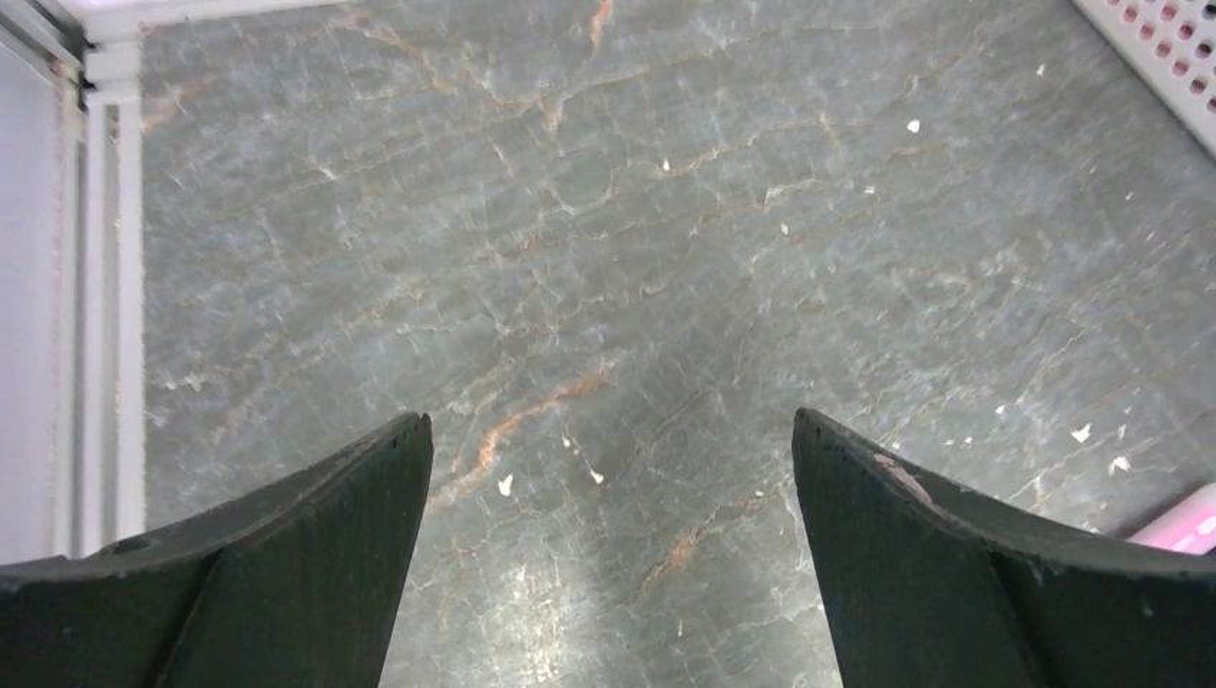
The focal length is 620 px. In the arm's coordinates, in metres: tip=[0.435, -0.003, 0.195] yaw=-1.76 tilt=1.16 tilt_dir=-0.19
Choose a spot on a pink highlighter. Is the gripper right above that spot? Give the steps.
Pink highlighter: at (1179, 531)
Where the gripper would land: (611, 478)
Gap right in the picture ≈ 0.288 m
Gap up in the picture ≈ -0.028 m
Picture right, in the arm's axes = (cos(yaw), sin(yaw)) = (cos(-1.76), sin(-1.76)) = (-0.188, -0.982)
Picture up, in the arm's axes = (-sin(yaw), cos(yaw)) = (0.982, -0.188)
Move = gap right * picture right + gap up * picture up = 0.288 * (-0.188, -0.982) + (-0.028) * (0.982, -0.188) = (-0.082, -0.278) m
Target = tip + move = (0.435, -0.003) + (-0.082, -0.278) = (0.353, -0.281) m
Distance to move = sqrt((-0.082)^2 + (-0.278)^2) = 0.290 m
Lined up (within 0.02 m)? 0.290 >= 0.02, so no
